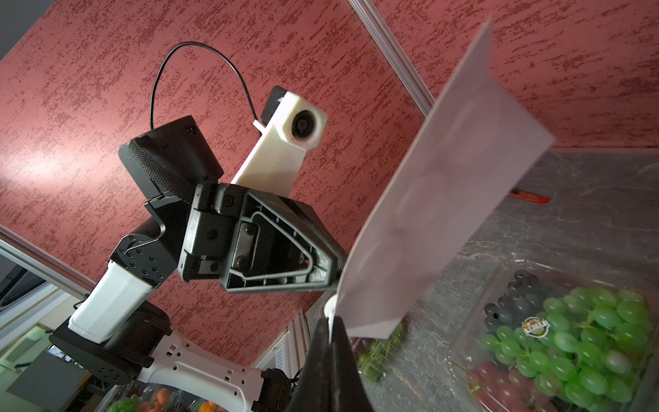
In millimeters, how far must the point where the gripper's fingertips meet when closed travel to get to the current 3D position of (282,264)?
82

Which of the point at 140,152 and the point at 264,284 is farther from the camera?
the point at 140,152

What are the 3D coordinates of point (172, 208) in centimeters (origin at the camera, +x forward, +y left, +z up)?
(23.6, 15.6, -0.6)

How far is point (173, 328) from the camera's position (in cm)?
70.2

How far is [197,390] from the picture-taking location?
387mm

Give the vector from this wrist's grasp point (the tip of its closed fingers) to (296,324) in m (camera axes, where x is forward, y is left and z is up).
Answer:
(0.656, 0.094, -0.321)

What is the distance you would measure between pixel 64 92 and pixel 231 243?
2.327 ft

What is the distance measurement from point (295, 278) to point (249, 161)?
0.317ft

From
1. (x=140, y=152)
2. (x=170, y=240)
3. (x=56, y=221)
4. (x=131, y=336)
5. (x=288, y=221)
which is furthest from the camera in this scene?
(x=56, y=221)

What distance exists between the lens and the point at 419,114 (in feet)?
2.438

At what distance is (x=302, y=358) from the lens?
24.78 inches

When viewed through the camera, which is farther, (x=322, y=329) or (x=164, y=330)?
(x=164, y=330)

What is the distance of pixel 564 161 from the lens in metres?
0.463

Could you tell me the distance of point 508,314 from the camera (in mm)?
301

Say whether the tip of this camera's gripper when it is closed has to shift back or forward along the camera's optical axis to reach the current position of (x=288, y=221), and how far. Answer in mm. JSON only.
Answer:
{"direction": "forward", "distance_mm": 46}

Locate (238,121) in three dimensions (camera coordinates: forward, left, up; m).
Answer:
(0.631, 0.237, 0.204)

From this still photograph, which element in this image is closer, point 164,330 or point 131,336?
point 131,336

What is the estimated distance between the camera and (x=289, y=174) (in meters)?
0.199

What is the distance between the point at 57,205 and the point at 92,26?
409 mm

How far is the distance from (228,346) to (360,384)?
85.4cm

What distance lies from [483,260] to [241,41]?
73.2cm

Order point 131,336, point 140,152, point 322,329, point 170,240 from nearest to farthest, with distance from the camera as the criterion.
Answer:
point 322,329, point 140,152, point 170,240, point 131,336

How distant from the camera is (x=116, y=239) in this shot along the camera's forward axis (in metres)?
0.622

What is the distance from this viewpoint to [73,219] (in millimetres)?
591

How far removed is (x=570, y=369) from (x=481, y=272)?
0.218 metres

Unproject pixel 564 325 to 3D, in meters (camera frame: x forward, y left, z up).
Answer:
(0.250, -0.258, -0.124)

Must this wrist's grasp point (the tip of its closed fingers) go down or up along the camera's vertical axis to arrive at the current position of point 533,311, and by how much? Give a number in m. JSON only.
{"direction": "down", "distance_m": 0.078}
